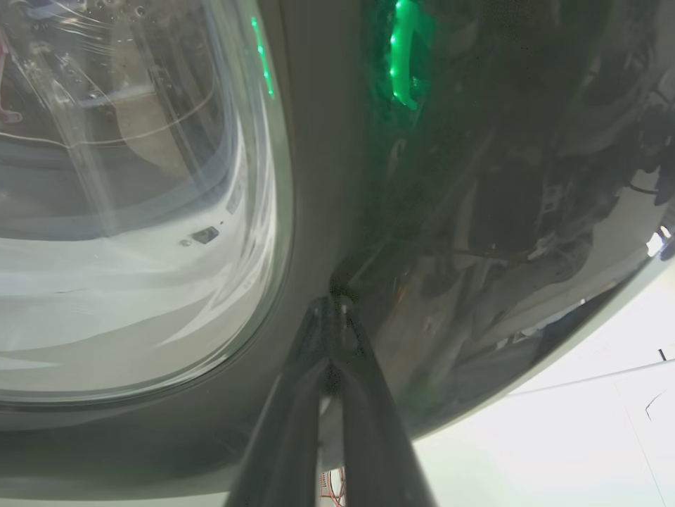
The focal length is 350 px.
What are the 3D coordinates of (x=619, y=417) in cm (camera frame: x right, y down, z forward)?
(113.7, 66.4, 134.4)

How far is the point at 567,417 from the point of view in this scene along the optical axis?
4.613 feet

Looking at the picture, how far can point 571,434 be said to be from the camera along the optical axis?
138.4 centimetres

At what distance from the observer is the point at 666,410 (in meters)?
1.29

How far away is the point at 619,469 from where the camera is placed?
1.28 meters

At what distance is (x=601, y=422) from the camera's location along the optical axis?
1.36 meters

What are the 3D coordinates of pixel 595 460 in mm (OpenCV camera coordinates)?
(1017, 820, 1319)

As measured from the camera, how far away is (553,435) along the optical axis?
139.7 centimetres

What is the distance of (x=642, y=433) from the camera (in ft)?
4.25

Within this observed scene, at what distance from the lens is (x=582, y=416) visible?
1396 mm

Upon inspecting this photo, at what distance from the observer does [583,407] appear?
1.40 meters
